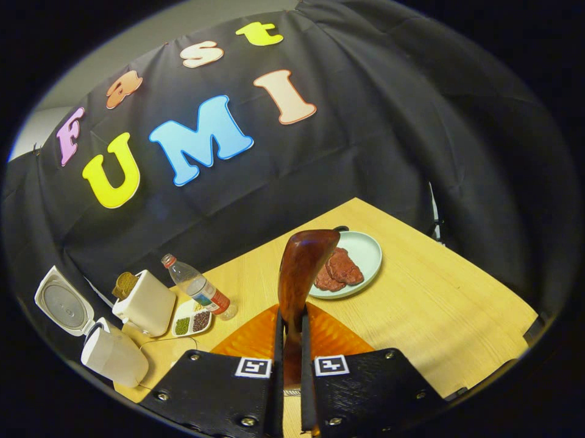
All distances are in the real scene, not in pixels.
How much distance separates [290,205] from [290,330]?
73.2 cm

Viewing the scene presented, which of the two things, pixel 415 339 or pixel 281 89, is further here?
pixel 281 89

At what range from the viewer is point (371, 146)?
706 mm

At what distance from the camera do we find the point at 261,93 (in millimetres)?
650

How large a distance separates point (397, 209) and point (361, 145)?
1.122 feet

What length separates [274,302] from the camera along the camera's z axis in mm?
414

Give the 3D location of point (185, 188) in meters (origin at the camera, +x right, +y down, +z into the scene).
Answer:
(-0.448, -0.146, 0.722)

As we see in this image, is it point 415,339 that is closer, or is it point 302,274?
point 302,274

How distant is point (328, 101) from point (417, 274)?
2.615 ft

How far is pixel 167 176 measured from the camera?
0.686 metres

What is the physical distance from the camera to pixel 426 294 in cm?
25.0

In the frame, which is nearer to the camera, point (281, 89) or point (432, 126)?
point (432, 126)

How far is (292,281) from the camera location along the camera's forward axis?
101mm

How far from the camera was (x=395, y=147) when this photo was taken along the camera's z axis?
64.2cm

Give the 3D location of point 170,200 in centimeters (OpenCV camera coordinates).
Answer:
(-52.6, -9.3, 71.9)

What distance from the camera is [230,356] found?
2.52 inches

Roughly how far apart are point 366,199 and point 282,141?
0.460 metres

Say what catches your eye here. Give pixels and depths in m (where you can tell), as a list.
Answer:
- wooden table (447, 310)
- pale green plate (367, 255): 0.392 m
- dark wooden spoon (302, 267): 0.097 m
- plastic bottle (197, 287): 0.366 m
